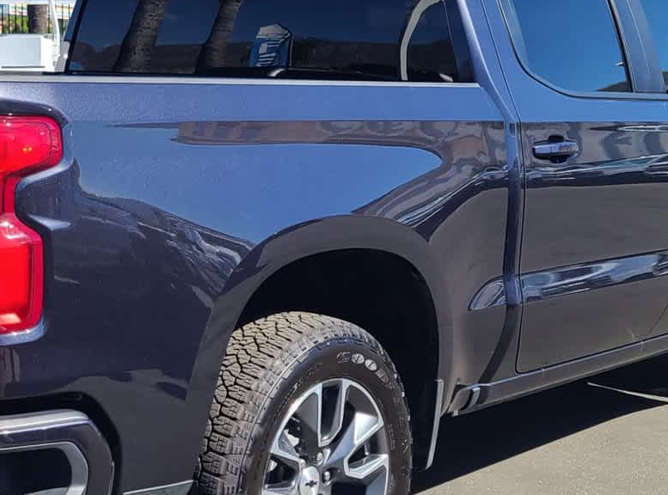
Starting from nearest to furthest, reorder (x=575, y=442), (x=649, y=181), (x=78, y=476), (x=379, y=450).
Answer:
(x=78, y=476) → (x=379, y=450) → (x=649, y=181) → (x=575, y=442)

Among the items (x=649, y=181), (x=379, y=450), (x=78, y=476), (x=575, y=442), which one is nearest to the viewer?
(x=78, y=476)

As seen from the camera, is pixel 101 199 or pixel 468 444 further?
pixel 468 444

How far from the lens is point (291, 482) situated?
3.58m

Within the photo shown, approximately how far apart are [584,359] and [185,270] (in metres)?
2.02

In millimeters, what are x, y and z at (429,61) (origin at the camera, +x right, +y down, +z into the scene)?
(285, -559, 4247)

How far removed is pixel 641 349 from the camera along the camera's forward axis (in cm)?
516

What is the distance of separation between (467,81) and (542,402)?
2608 millimetres

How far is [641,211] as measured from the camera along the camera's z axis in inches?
192

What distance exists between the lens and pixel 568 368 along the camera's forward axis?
4.71 m

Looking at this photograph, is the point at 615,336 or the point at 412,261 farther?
the point at 615,336

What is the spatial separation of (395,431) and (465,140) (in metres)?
0.85

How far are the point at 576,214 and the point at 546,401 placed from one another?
2093 millimetres

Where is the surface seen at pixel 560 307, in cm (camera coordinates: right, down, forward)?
(71, 19, 452)

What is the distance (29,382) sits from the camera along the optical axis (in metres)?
2.90

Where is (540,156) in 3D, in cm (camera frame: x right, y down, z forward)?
(62, -28, 434)

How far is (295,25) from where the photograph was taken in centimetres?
445

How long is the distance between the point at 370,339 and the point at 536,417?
2.57 metres

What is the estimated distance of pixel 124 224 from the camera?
305 centimetres

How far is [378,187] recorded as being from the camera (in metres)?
3.72

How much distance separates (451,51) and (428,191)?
55 centimetres

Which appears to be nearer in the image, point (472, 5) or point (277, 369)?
point (277, 369)

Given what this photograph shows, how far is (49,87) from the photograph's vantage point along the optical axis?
293 centimetres
